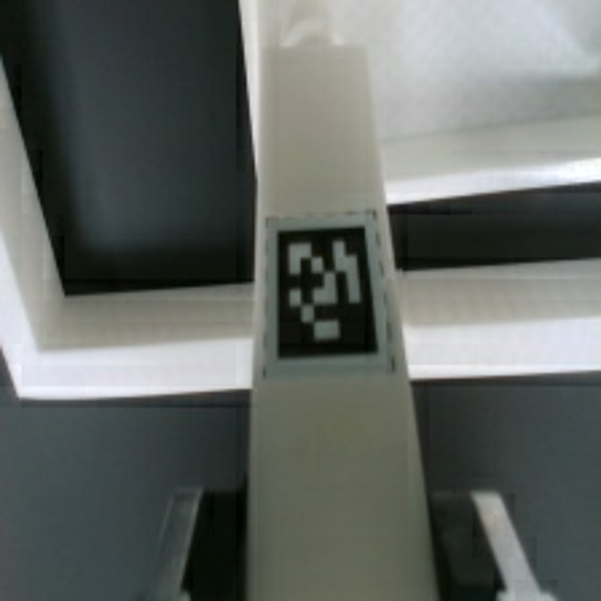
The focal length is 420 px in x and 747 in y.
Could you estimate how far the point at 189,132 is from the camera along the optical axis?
0.224m

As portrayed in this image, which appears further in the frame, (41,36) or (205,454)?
(205,454)

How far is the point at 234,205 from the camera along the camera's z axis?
237mm

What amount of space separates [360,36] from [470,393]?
0.153 m

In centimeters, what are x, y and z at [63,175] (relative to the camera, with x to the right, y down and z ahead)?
(-13.3, -3.7, 23.4)

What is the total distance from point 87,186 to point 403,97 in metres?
0.173

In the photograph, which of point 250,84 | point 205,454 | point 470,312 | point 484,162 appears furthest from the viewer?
point 205,454

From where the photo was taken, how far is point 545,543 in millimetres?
325

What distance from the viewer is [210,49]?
8.22 inches

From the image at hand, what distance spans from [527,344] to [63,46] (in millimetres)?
251

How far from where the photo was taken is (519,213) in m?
0.232

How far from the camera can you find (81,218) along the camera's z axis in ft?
0.798

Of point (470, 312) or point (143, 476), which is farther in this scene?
point (143, 476)

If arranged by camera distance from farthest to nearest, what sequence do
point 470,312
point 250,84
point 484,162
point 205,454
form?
1. point 205,454
2. point 470,312
3. point 484,162
4. point 250,84

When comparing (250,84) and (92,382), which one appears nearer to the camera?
(250,84)

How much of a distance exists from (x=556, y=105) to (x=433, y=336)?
3.44 inches

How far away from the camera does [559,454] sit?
0.294m

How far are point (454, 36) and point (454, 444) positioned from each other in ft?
0.522

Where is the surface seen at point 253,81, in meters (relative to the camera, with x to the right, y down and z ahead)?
(-0.022, -0.051, 0.178)

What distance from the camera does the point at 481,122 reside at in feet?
0.704

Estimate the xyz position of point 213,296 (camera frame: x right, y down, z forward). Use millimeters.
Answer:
(-54, 0, 248)

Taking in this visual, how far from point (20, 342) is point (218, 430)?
0.121 meters

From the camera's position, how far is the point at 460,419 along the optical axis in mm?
285
